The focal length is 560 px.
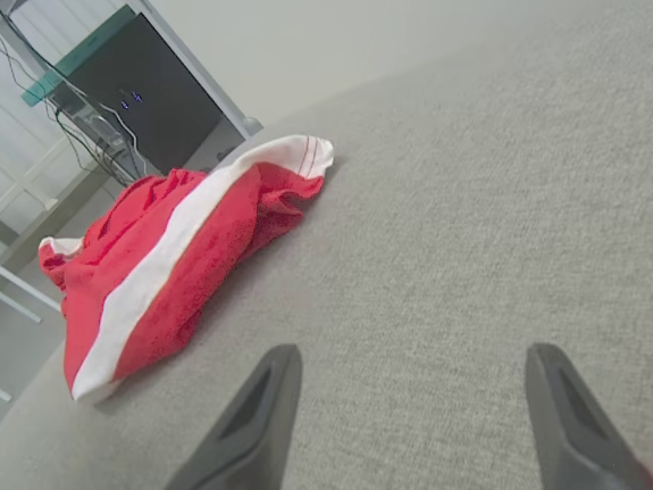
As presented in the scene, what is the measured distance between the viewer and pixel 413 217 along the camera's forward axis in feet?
0.82

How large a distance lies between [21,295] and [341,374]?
2.60 meters

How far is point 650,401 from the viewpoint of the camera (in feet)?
0.40

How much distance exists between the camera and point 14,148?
9.153 ft

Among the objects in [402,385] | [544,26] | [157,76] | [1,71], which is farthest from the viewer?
[1,71]

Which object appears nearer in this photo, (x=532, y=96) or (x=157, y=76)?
(x=532, y=96)

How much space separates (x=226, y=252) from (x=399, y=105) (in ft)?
0.53

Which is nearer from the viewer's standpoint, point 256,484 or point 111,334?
point 256,484

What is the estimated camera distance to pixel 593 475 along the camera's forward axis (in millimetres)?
69

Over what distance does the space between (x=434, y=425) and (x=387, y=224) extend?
11.7 centimetres

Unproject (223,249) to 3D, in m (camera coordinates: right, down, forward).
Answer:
(-0.052, 0.003, 0.297)

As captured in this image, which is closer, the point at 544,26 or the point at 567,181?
the point at 567,181

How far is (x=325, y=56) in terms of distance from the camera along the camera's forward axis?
0.93 metres

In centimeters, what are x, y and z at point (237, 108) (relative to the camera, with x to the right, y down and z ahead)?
(-16.7, -25.8, 114.7)

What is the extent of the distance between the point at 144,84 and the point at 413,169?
1.93 m

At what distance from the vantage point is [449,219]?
0.23m

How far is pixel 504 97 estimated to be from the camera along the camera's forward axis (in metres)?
0.29

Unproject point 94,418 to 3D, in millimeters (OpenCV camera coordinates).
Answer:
(-129, 97, 322)

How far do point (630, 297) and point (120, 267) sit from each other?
0.935ft

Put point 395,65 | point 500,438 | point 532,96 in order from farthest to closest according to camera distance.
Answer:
point 395,65 > point 532,96 > point 500,438

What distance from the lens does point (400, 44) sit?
0.84 m

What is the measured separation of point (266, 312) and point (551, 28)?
233 millimetres

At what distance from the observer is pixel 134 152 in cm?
203.0
